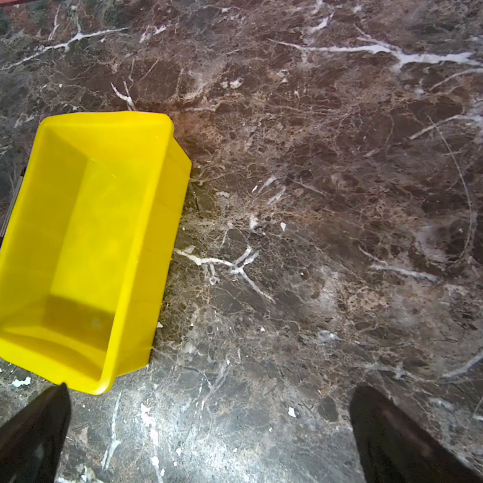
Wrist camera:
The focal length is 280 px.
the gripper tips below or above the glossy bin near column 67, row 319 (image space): Below.
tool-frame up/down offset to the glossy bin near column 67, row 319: Down by 143mm.
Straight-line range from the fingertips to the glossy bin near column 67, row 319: 293mm.
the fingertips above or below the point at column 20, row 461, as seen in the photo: Above.
